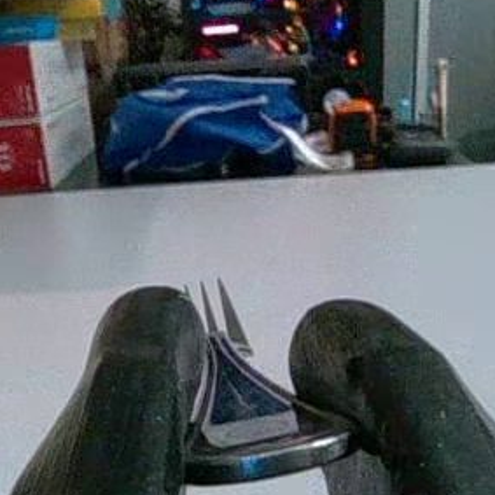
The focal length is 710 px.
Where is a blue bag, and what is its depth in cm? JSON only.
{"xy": [200, 125], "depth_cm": 97.9}
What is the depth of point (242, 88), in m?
1.02
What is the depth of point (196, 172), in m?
1.03
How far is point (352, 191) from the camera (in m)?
0.86
